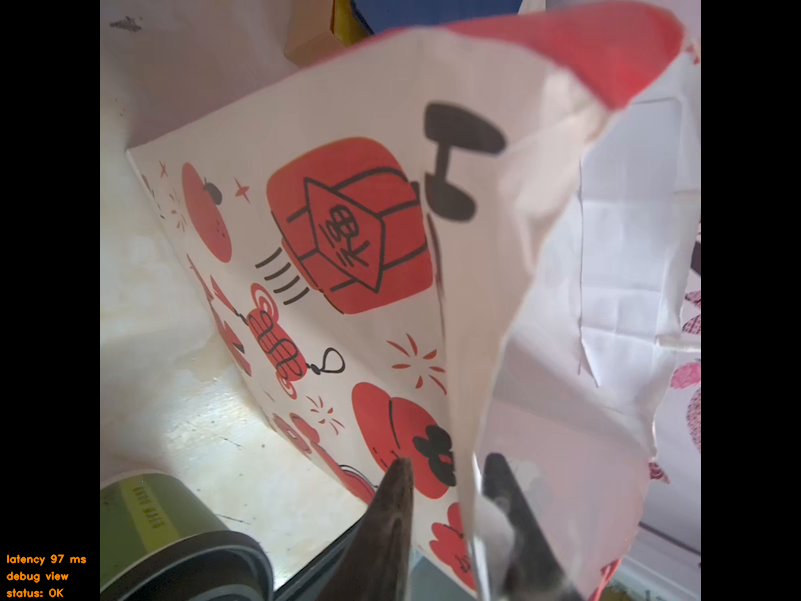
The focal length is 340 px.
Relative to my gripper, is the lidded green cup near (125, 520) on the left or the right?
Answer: left
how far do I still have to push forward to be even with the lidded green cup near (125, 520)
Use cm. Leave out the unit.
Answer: 4.2
